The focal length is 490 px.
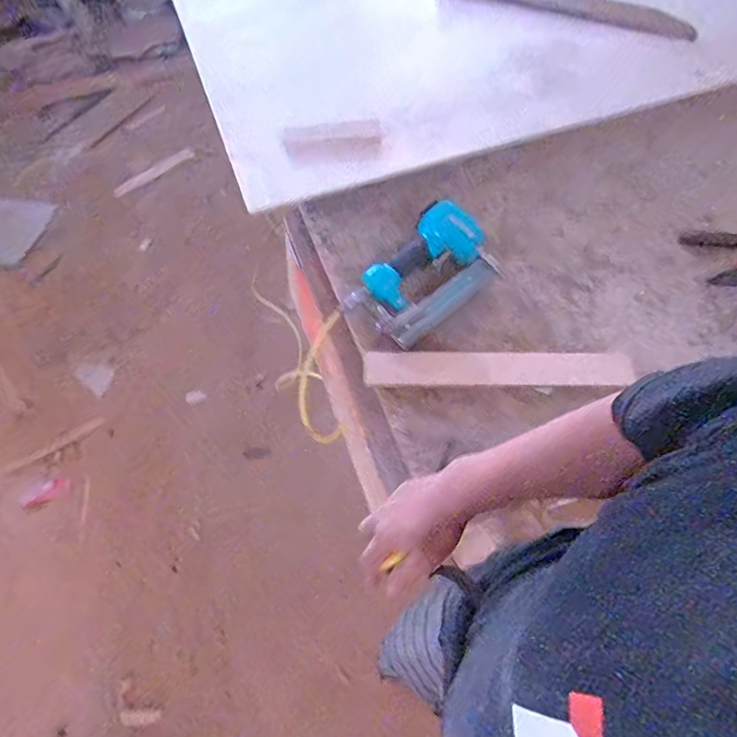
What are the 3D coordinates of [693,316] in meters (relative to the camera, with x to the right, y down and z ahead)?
(0.408, -0.065, 0.617)

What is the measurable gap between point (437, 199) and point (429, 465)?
1.387 feet

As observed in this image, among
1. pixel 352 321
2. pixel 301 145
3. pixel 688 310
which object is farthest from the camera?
pixel 301 145

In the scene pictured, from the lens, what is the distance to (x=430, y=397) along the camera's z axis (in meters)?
0.684

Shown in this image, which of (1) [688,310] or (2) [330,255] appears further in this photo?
(2) [330,255]

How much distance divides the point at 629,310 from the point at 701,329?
0.088m

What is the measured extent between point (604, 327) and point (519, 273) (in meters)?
0.145

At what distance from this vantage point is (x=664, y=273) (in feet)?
1.962

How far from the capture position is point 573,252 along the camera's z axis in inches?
27.25

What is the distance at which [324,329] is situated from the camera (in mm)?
741

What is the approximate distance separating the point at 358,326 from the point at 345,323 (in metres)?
0.021

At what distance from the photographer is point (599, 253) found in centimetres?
65.8

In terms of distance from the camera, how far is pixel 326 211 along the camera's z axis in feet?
2.816

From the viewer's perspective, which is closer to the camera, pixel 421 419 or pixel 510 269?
pixel 421 419

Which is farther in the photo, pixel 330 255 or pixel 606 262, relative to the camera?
pixel 330 255

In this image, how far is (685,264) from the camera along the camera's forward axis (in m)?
0.579

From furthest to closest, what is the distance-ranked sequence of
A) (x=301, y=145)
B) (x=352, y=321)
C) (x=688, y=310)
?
(x=301, y=145)
(x=352, y=321)
(x=688, y=310)

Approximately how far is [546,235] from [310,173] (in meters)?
0.427

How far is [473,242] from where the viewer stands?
751mm

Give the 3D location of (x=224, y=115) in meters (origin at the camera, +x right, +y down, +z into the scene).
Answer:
(-0.247, -0.434, 0.842)

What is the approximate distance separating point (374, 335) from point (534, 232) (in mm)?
271

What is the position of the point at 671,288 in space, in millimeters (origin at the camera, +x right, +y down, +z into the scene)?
(378, -100, 613)

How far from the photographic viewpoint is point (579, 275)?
2.313ft
